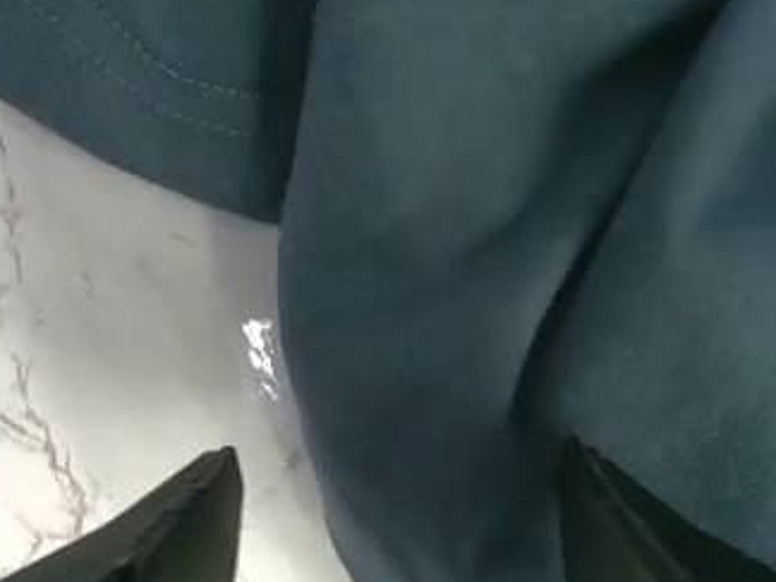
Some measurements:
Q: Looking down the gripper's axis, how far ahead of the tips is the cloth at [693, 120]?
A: 2 cm
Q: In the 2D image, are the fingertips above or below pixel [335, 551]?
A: above
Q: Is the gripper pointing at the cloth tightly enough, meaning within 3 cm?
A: no
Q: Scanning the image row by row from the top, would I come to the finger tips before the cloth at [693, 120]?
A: no
